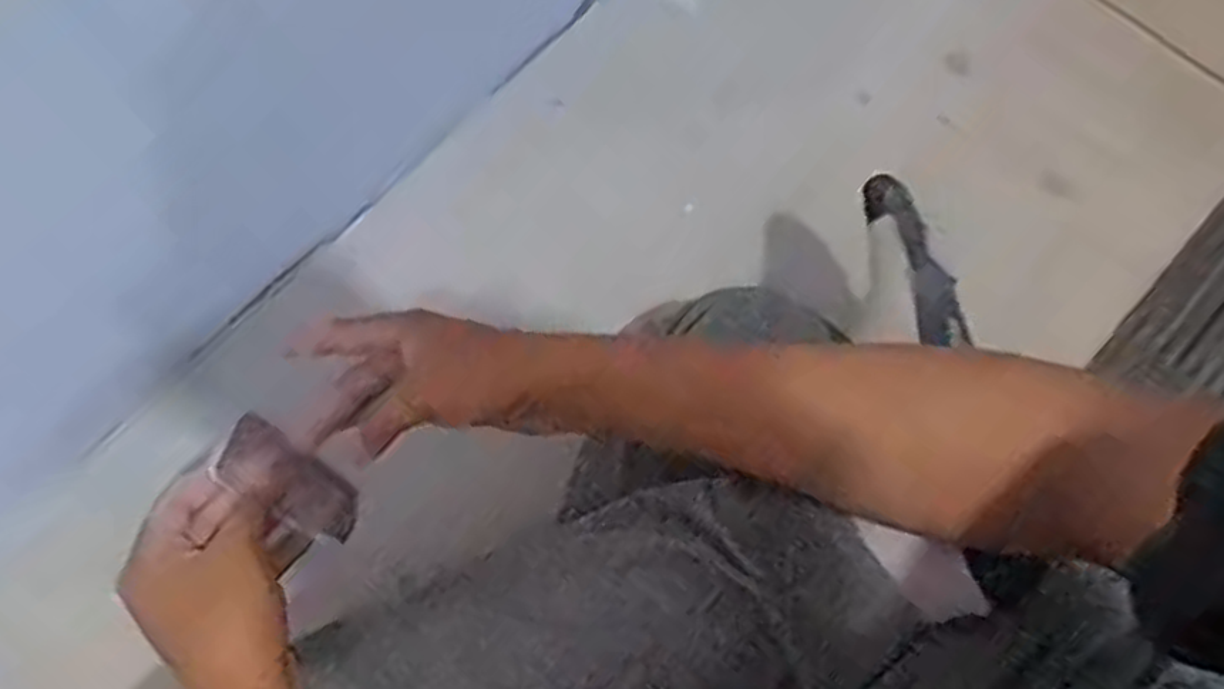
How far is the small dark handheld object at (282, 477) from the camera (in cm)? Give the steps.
Edge pixels: (225, 439), (352, 532)
Physical size: about 8.6 cm
Size in the image = sqrt((352 - 225)^2 + (532 - 439)^2) = 157 px
Focal length: about 970 px
Distance from the camera = focal length * physical size / size in the image = 970 * 8.6 / 157 = 53.1 cm
